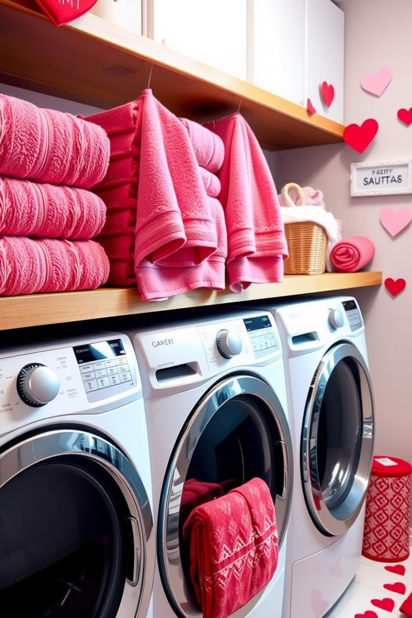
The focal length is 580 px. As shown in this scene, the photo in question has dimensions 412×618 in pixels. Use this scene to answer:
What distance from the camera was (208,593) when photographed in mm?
1267

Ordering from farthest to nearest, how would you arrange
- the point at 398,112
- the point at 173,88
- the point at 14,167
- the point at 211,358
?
1. the point at 398,112
2. the point at 173,88
3. the point at 211,358
4. the point at 14,167

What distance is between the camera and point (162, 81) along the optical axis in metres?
1.50

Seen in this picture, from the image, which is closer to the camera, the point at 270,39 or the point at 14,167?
the point at 14,167

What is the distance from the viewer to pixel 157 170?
1159 mm

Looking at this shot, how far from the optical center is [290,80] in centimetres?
200

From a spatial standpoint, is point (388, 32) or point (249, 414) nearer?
point (249, 414)

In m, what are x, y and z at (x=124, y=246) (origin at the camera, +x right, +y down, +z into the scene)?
(-0.17, -0.13, 1.21)

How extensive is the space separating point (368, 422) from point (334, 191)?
1.00 meters

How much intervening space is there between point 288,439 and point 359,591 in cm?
88

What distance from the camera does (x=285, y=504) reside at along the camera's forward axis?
62.7 inches

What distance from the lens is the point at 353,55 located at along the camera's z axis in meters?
2.40

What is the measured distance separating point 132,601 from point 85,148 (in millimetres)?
856

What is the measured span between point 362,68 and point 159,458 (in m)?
1.92

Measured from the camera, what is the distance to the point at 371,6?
7.70 ft

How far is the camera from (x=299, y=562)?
1.73m

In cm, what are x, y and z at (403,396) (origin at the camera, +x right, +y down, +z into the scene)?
(81, 36, 242)

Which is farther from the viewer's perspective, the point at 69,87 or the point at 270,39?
the point at 270,39

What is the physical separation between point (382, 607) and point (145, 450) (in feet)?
4.36

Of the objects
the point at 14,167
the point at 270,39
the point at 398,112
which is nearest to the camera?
the point at 14,167

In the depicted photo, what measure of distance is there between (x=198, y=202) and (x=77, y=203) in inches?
11.6

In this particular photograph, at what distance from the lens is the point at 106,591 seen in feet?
3.65

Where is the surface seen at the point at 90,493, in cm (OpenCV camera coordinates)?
(-22, 34, 109)
